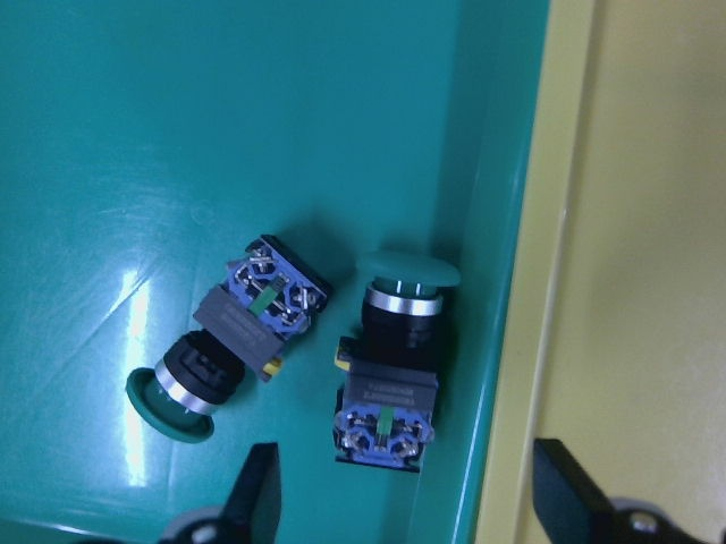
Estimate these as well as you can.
The green tray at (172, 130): lateral and vertical shift needed to align the TCP? Use cm. No need to be exact. Don't use digits.
Nine centimetres left / eleven centimetres up
Distance the end effector must still advance to draw level with the green tray? Use cm. No need to be exact. Don't use digits.
Six centimetres
